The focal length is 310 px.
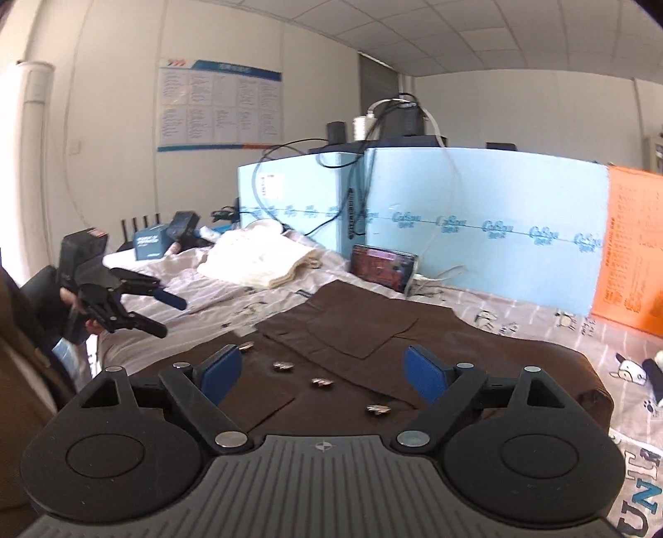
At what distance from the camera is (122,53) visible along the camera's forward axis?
1373 millimetres

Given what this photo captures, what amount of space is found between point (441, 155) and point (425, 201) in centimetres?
9.1

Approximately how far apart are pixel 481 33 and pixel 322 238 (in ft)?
10.740

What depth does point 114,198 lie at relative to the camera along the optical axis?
1.659 metres

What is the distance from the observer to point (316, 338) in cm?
39.2

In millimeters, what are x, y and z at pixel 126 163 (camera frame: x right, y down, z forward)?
(-1296, -745, 1661)

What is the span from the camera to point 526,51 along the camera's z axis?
7.291ft

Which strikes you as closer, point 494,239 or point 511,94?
point 494,239

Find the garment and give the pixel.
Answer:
(373, 331)

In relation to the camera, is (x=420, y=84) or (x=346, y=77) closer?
(x=346, y=77)

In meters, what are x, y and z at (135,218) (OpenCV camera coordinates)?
(-1.258, -0.386, 1.799)

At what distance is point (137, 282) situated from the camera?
15.49 inches

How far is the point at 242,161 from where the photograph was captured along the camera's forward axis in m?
2.338

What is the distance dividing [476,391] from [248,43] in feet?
9.565

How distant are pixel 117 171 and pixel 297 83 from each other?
1.840m

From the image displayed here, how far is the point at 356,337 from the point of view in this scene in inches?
15.22

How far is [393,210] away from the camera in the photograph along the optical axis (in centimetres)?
57.5

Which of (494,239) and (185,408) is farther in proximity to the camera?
(494,239)

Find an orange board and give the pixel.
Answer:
[634,248]
